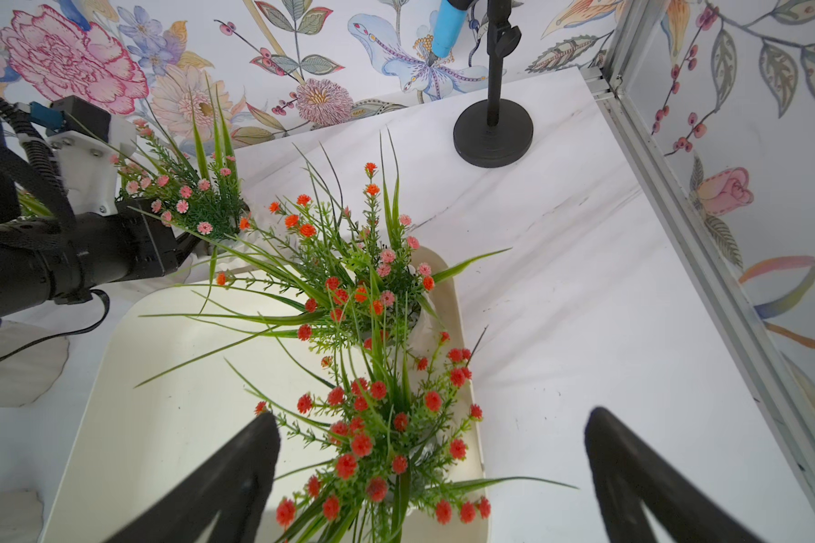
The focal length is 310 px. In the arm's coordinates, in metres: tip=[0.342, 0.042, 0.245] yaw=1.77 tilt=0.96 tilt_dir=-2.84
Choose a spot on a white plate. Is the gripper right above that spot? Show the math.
White plate: pixel (196, 410)
Spot straight below the gripper: (455, 437)
Offset right in the image ≈ -0.302 m
Offset up in the image ≈ 0.024 m
Image right, in the arm's axes = (cos(yaw), sin(yaw)) = (cos(1.77), sin(1.77)) = (-0.198, 0.980)
Image up, in the arm's axes = (-sin(yaw), cos(yaw)) = (-0.980, -0.198)
Move = offset right × image right + offset up × image up = -0.302 × (-0.198, 0.980) + 0.024 × (-0.980, -0.198) = (0.036, -0.301) m
New position = tip + move = (0.342, 0.042) + (0.036, -0.301) = (0.378, -0.259) m
Length of the move = √(0.036² + (-0.301)²) = 0.303 m
Lined up (within 0.02 m)? 0.303 ≥ 0.02, so no
